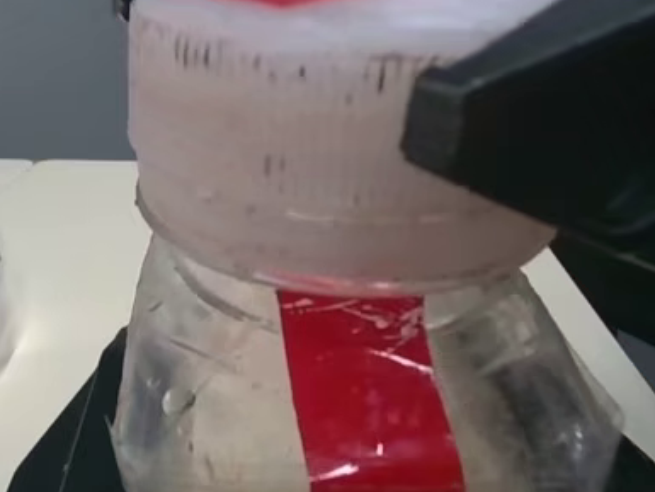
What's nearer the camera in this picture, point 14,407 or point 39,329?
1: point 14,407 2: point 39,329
1
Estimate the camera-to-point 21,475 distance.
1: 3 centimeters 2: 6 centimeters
2
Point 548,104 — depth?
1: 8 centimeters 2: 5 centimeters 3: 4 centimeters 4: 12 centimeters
2
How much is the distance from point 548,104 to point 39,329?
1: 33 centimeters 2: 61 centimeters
1
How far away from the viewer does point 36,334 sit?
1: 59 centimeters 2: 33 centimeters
2
